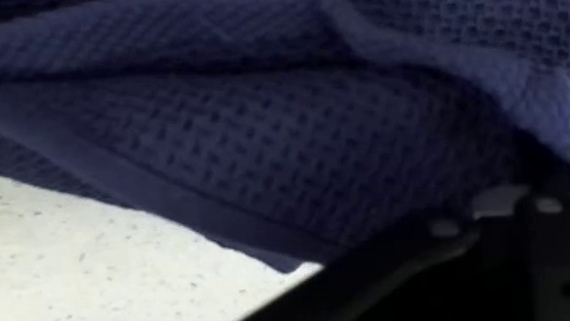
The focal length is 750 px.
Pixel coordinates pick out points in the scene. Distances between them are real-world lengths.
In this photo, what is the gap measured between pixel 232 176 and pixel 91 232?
131mm

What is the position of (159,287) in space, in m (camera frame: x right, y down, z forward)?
(-0.048, 0.050, 0.313)

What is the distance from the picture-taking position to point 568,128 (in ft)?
0.48

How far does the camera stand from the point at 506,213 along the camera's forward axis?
0.423 feet

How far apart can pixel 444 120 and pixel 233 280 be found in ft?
0.54

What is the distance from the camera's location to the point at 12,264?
30.1 centimetres

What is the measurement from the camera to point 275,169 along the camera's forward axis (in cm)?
16.9

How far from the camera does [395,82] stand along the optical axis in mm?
166

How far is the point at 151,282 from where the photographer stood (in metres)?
0.31

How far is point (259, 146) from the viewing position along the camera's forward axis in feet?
0.56

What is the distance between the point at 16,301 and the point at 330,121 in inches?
7.84

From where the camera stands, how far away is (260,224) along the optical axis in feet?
0.57

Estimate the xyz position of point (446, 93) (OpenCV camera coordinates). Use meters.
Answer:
(0.036, -0.015, 0.163)

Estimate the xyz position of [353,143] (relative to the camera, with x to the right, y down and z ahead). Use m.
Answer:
(0.015, -0.004, 0.167)

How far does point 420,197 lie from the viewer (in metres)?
0.17
